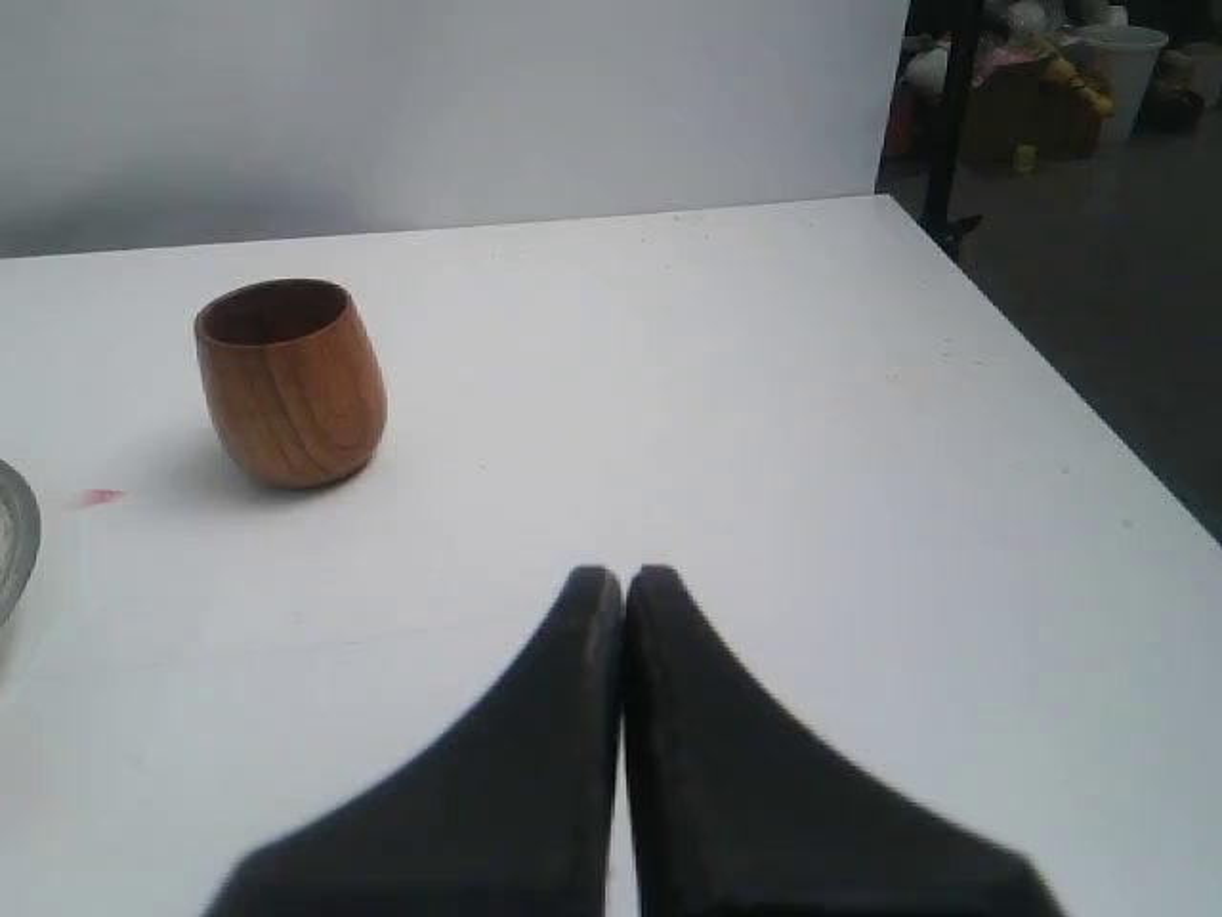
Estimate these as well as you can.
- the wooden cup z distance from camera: 39.1 centimetres
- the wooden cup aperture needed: 7.2 centimetres
